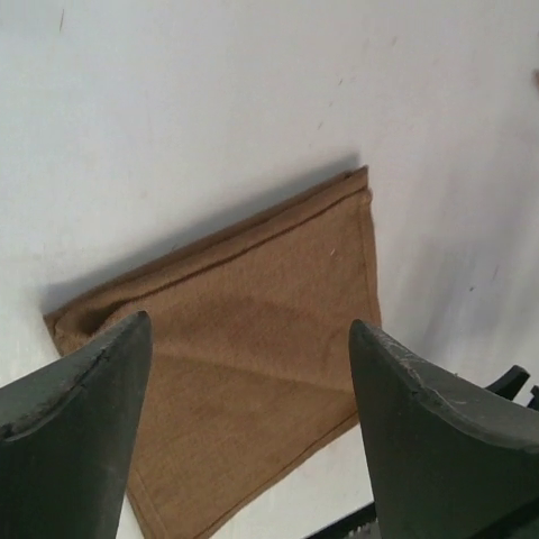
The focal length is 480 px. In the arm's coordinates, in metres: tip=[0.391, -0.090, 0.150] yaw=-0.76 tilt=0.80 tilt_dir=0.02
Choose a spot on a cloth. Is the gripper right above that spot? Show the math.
Cloth: at (254, 298)
Where the gripper would land: (95, 234)
Error right in the image ≈ 0.100 m
Error up in the image ≈ -0.062 m
Image right, in the arm's axes = (cos(yaw), sin(yaw)) = (cos(-0.76), sin(-0.76)) = (0.725, -0.689)
Image up, in the arm's axes = (-sin(yaw), cos(yaw)) = (0.689, 0.725)
Move = error right · image right + error up · image up = 0.100 · (0.725, -0.689) + (-0.062) · (0.689, 0.725) = (0.030, -0.114) m
New position = tip + move = (0.391, -0.090) + (0.030, -0.114) = (0.421, -0.204) m
Length of the move = √(0.030² + (-0.114)²) = 0.118 m
Lined up (within 0.02 m)? 0.118 ≥ 0.02, so no
